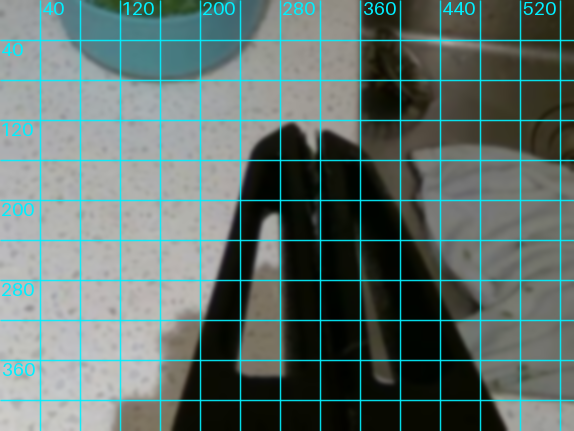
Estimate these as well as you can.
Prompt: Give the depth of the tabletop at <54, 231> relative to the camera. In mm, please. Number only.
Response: 302

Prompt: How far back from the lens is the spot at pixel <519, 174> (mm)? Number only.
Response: 570

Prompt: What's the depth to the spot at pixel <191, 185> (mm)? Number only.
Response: 320

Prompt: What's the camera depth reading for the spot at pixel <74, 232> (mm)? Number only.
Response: 303

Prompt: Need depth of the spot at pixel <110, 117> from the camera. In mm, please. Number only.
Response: 332

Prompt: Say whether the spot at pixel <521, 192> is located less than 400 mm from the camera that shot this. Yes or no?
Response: No.

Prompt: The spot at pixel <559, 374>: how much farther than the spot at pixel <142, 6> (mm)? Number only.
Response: 134

